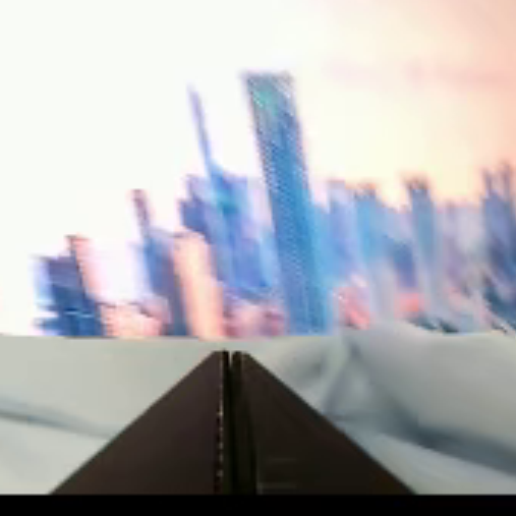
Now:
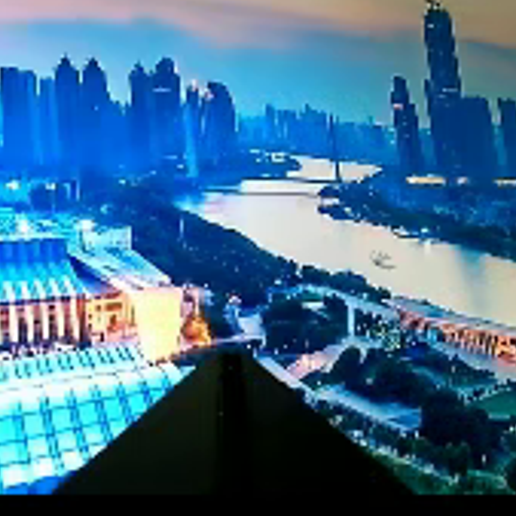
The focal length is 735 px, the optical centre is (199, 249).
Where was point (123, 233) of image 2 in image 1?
out of view
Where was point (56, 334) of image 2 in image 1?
out of view
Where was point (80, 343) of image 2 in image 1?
out of view
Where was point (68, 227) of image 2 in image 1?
out of view
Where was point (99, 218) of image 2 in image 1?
out of view
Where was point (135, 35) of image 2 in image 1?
out of view
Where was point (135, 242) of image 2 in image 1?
out of view
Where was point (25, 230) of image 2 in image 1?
out of view
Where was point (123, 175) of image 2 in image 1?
out of view
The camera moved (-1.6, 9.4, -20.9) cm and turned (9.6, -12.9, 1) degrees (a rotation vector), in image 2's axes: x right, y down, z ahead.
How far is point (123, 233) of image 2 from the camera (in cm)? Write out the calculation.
In image 1: out of view, so can't triangulate
Estimated depth ~ 51.3 cm
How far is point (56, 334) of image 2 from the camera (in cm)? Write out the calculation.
In image 1: out of view, so can't triangulate
Estimated depth ~ 47.4 cm
